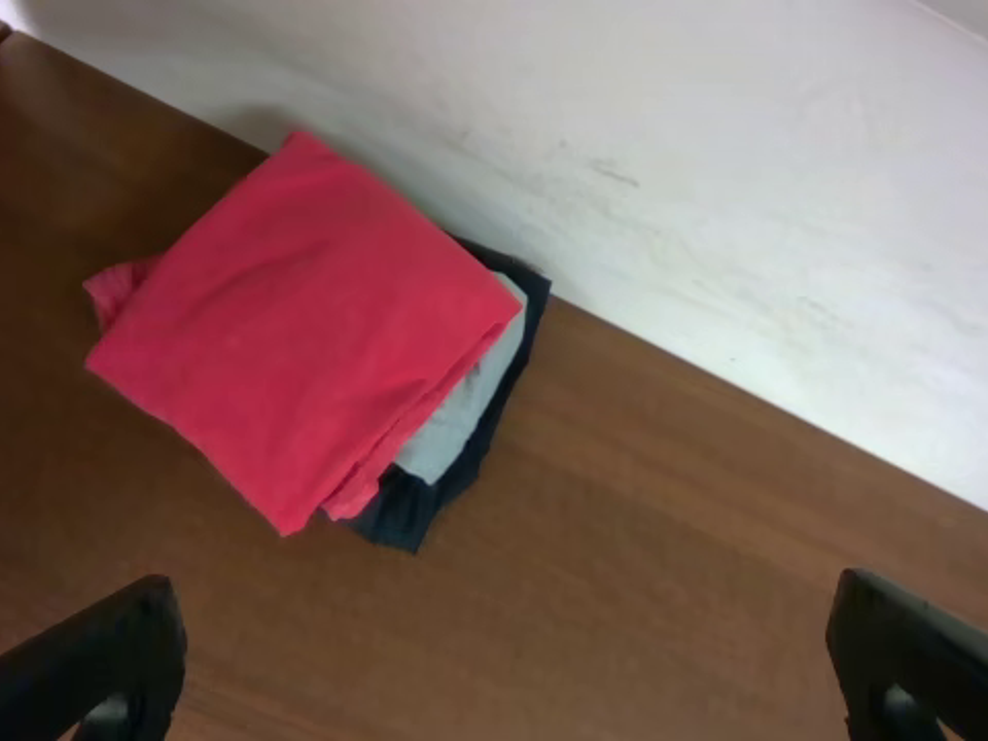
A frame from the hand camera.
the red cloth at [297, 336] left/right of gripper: Left.
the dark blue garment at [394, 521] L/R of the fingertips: Left.
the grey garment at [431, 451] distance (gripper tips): 379 millimetres.
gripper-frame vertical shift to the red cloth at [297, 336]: 102 millimetres down.
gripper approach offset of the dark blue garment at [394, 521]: 320 millimetres.
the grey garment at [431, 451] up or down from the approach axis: Down.
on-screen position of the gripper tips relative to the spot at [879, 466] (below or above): Below.
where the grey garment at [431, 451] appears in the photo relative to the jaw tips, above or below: Above.
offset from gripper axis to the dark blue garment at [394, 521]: 86 millimetres left / 241 millimetres down.
